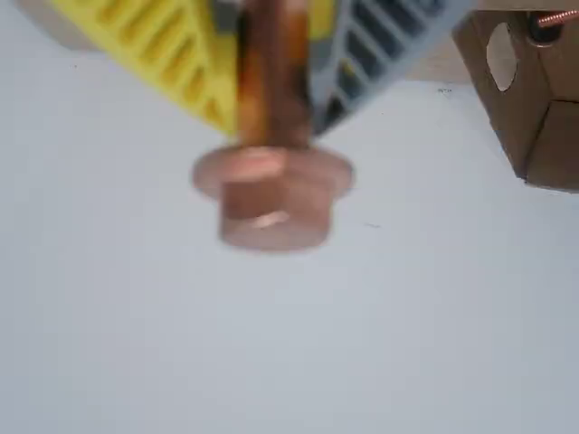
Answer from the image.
Q1. Length of the straight line joining the point at (x=73, y=243) and the point at (x=367, y=302)? Answer in meters. A rough figure will do.
A1. About 0.29 m, straight-line.

Q2. Could you estimate how far the point at (x=355, y=296) is from the camera? Answer in meters. A rough figure will do.
A2. Looks like 0.41 m.

Q3. What's the z-distance of the point at (x=128, y=221) from the camera? Answer in meters. A rough figure will do.
A3. Looks like 0.39 m.

Q4. Does the point at (x=399, y=324) fall at a range of less than 0.6 m from the camera?
A4. yes

Q5. Straight-line distance, the point at (x=128, y=221) to the point at (x=280, y=396)? Answer in meters. A rough figure will do.
A5. It comes to 0.23 m.

